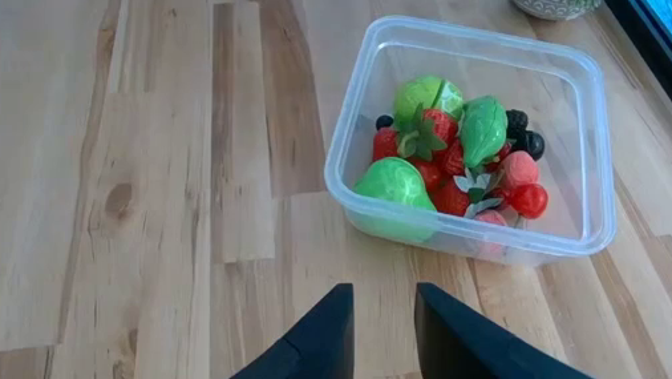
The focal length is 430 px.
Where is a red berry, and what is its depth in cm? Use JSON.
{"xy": [529, 197], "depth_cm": 30.4}
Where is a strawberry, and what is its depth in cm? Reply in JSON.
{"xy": [387, 134], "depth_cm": 31.9}
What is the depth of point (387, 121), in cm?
34.1
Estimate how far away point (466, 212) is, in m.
0.303
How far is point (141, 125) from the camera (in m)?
0.332
